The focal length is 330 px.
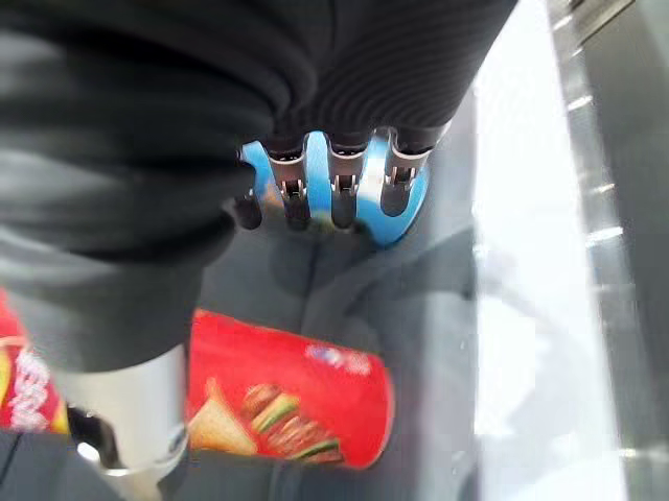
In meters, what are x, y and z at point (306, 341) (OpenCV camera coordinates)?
(-0.005, 0.044, 0.195)

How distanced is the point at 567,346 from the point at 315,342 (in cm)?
12.3

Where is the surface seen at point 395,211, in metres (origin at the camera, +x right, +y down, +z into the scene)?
(0.040, -0.028, 0.164)

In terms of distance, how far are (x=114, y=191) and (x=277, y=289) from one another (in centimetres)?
33.7

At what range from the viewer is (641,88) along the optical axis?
0.534 ft

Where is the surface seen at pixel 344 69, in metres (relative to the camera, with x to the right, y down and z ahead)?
(0.006, -0.043, 0.073)

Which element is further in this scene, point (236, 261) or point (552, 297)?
point (236, 261)

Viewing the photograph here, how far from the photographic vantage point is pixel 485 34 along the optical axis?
2.79 inches

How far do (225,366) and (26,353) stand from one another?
7.8 centimetres

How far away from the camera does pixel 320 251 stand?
396mm

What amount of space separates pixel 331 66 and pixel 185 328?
0.206 feet

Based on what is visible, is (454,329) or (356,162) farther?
(454,329)

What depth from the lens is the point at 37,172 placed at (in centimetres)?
4.5

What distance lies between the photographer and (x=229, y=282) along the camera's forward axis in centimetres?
36.2

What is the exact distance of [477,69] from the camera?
0.09m

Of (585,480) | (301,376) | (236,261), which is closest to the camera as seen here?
(585,480)

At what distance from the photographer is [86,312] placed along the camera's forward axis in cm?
5.4

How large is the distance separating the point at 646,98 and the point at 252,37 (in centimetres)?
21.1

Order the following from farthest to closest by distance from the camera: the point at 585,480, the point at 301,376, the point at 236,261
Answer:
the point at 236,261, the point at 301,376, the point at 585,480

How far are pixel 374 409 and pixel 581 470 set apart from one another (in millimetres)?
91

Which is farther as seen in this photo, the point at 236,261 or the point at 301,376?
the point at 236,261

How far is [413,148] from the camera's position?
0.391 feet

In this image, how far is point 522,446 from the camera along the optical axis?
147 mm
